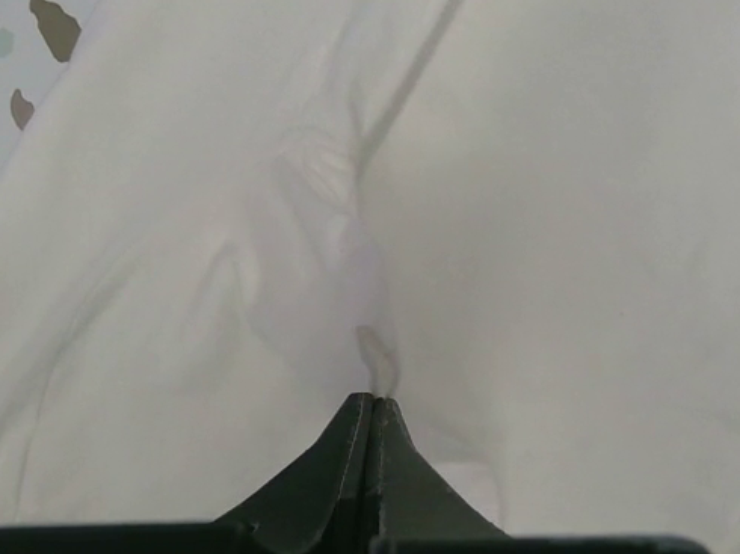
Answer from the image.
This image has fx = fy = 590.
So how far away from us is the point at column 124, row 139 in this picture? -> The depth is 226 mm.
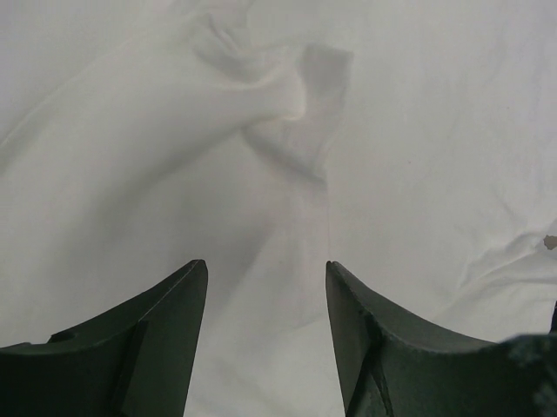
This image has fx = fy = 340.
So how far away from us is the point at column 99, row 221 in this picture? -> The depth is 166 mm.
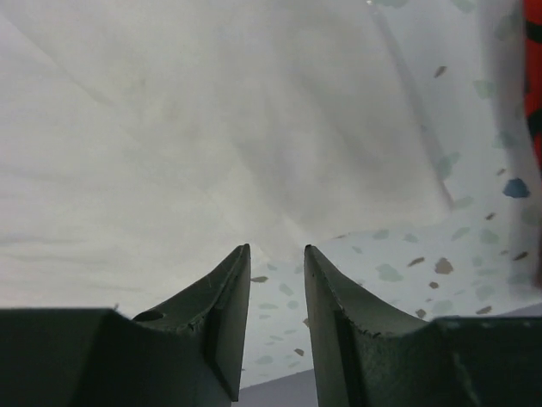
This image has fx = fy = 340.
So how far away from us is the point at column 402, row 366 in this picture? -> The depth is 41 mm.
